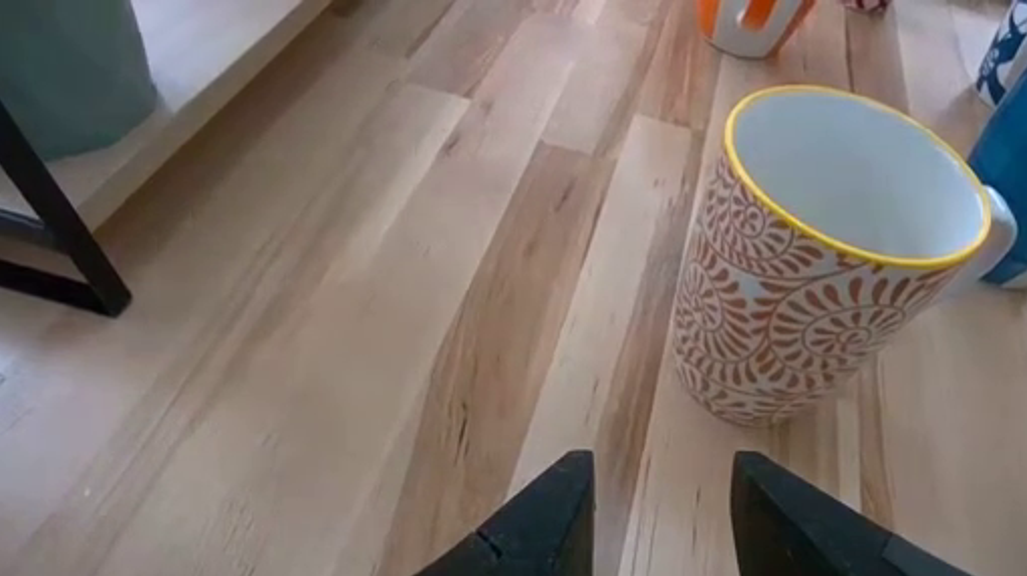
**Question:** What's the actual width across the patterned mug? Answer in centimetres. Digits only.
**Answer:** 7.8

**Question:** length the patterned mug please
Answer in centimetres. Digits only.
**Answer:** 11.9

